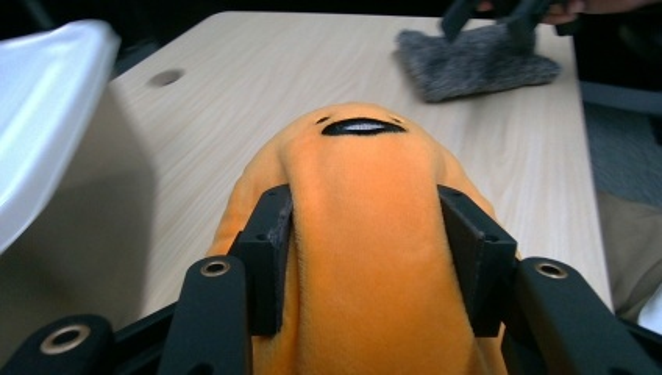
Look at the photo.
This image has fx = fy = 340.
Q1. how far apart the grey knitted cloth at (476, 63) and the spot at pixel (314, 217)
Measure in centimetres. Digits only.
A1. 35.6

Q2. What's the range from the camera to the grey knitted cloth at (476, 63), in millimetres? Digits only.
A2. 368

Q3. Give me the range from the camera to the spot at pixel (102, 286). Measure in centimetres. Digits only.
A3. 23.3

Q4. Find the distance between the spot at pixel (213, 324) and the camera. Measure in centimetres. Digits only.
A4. 5.3

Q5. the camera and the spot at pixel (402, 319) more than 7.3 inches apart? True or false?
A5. False.

